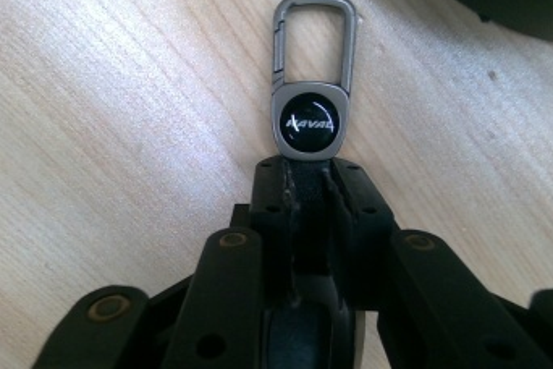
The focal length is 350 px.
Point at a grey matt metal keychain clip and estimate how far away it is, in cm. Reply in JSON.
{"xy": [311, 102], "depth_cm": 8.2}
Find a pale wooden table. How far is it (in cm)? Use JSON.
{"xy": [81, 143], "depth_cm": 10.5}
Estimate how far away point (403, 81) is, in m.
0.099
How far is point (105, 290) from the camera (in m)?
0.063
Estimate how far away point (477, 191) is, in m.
0.108
